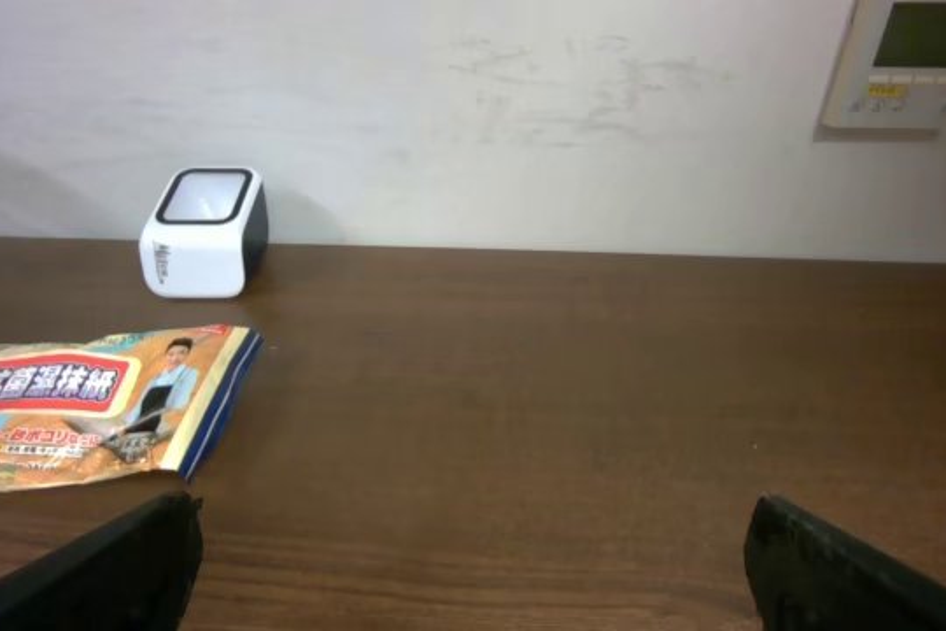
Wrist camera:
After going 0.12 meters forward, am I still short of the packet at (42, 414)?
Yes
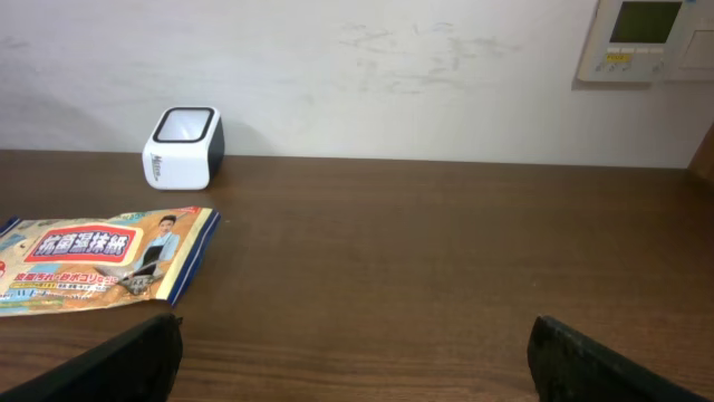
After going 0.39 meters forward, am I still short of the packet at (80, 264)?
No
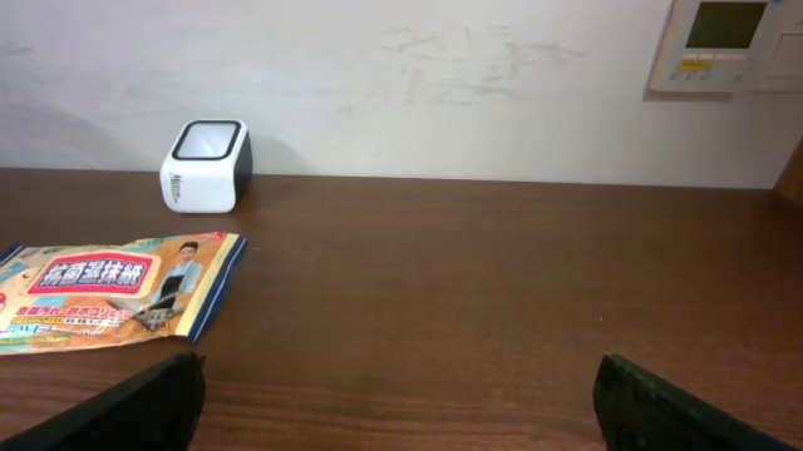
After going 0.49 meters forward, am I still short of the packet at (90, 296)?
No
